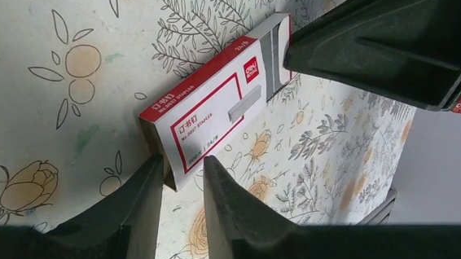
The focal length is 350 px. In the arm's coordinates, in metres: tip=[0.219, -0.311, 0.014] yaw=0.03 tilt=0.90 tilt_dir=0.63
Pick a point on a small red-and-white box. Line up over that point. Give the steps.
Small red-and-white box: at (204, 111)
Going straight down, the gripper lands at: (182, 161)
Offset right in the image ≈ 0.013 m
Offset up in the image ≈ 0.020 m
Image right, in the arm's axes = (cos(yaw), sin(yaw)) = (cos(0.03), sin(0.03)) = (1.000, 0.030)
Image up, in the arm's axes = (-sin(yaw), cos(yaw)) = (-0.030, 1.000)
Move = offset right × image right + offset up × image up = 0.013 × (1.000, 0.030) + 0.020 × (-0.030, 1.000) = (0.012, 0.020) m
New position = tip + move = (0.219, -0.311) + (0.012, 0.020) = (0.231, -0.291) m
Distance to move = √(0.012² + 0.020²) = 0.023 m
Already lined up (within 0.02 m)? 0.023 ≥ 0.02, so no
